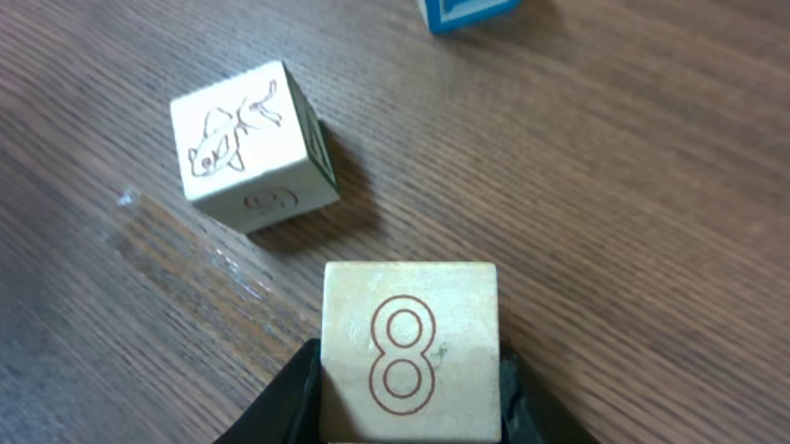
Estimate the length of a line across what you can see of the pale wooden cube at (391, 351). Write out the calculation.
Physical size ≈ 3.0 cm
Edge pixels: (320, 351), (497, 353)
Size in pixels = √((497 − 320)² + (353 − 351)²) = 177 px
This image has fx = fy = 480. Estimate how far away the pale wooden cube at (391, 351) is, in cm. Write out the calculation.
Depth = focal length × physical size / size in pixels = 480 × 3.0 / 177 = 8.1 cm
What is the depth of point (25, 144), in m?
0.157
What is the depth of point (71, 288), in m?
0.137
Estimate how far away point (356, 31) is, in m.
0.155
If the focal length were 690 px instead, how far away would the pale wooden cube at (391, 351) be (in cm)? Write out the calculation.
Depth = focal length × physical size / size in pixels = 690 × 3.0 / 177 = 11.7 cm
